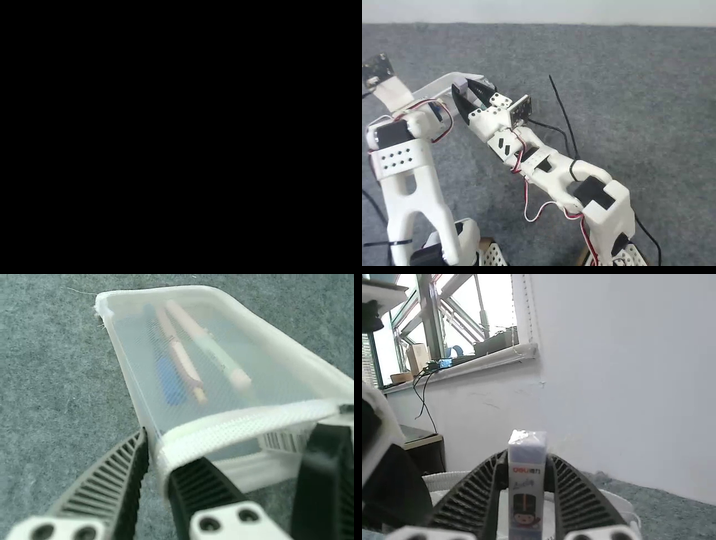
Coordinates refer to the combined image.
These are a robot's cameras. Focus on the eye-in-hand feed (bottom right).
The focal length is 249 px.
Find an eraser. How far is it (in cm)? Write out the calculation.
Pixel: (526, 496)
Edges: (509, 485), (543, 485)
Size in the image = 543 - 509 = 34 px
Actual size ≈ 1.6 cm
Distance = focal length · actual size / size in the image = 249 · 1.6 / 34 = 11.7 cm
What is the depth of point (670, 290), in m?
0.32
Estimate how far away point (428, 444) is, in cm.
105.5
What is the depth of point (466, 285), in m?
0.94
